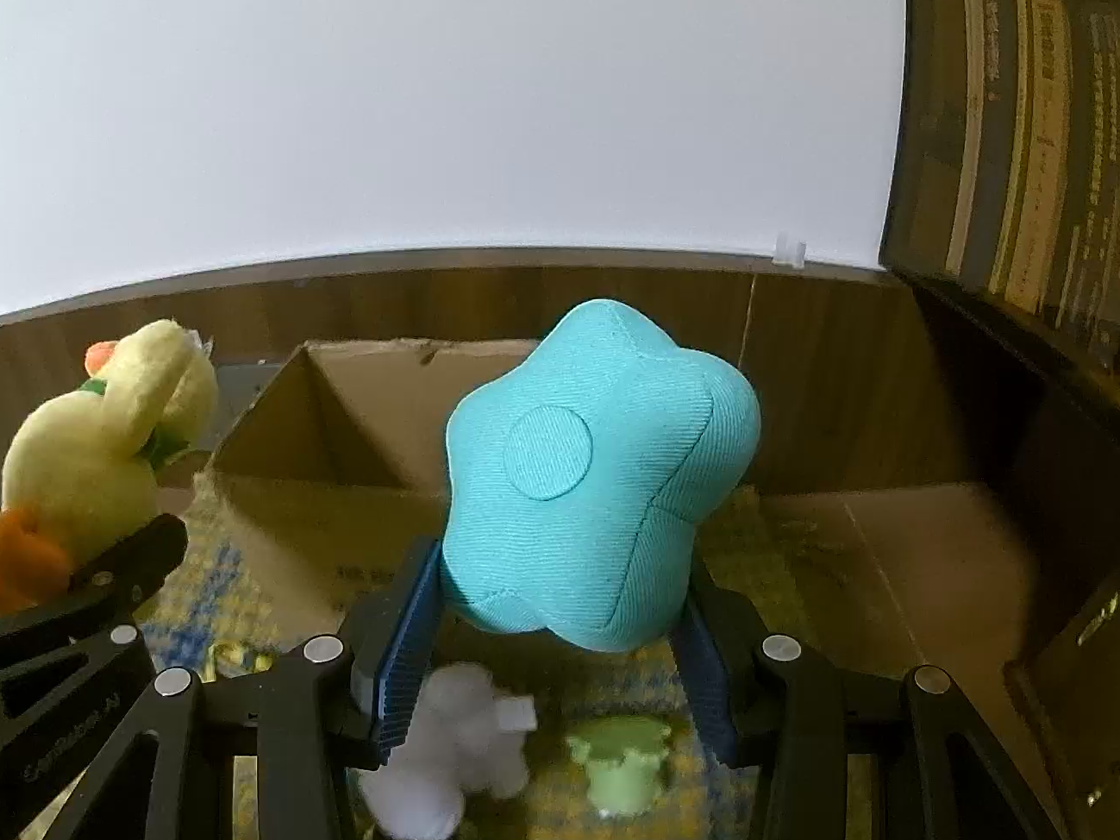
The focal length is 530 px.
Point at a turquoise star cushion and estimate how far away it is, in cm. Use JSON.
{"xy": [587, 462], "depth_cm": 9.8}
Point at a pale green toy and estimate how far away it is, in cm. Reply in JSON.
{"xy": [621, 754], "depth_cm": 22.6}
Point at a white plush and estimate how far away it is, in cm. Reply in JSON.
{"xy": [463, 746], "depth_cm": 21.3}
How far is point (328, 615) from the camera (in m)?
0.29
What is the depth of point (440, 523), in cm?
23.5
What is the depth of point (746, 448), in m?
0.09
